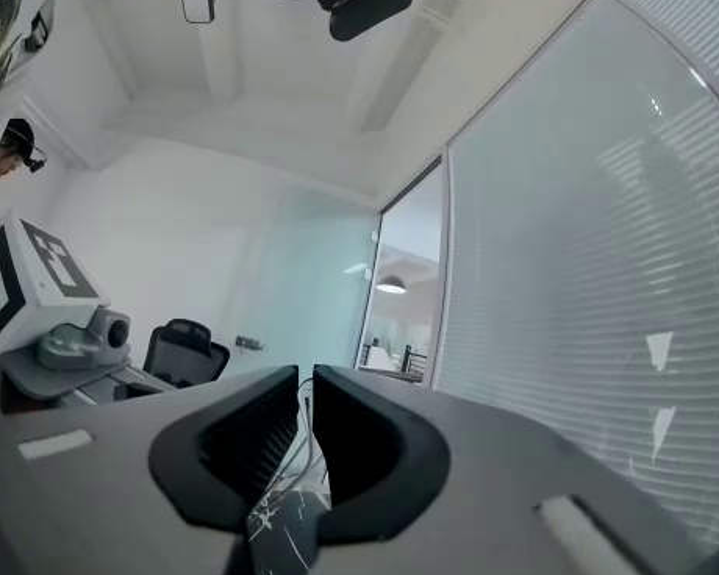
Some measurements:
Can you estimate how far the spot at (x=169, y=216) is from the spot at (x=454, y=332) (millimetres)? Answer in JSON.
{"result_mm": 1954}
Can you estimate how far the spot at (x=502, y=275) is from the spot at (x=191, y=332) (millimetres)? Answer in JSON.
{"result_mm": 1582}
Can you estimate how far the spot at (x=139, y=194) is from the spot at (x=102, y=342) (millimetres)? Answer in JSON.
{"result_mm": 2089}
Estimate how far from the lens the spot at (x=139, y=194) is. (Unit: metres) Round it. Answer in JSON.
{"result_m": 1.25}
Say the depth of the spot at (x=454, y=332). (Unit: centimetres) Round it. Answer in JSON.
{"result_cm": 93}
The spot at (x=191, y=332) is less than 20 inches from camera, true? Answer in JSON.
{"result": false}
